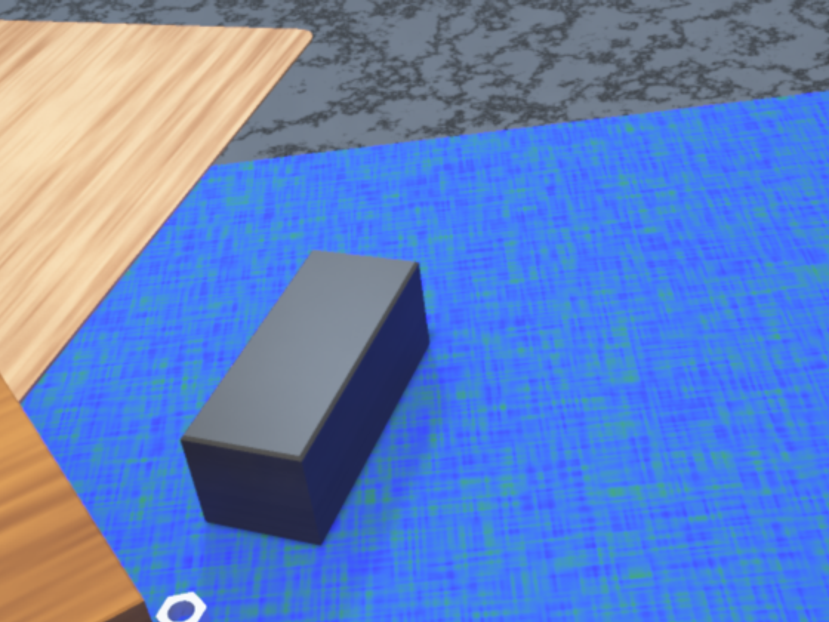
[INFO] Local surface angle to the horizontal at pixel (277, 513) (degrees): 90
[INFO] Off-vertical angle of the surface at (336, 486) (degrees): 0
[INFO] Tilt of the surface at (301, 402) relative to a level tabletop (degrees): 0
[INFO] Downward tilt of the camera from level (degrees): 37
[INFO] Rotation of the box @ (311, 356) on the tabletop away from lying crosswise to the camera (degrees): 70
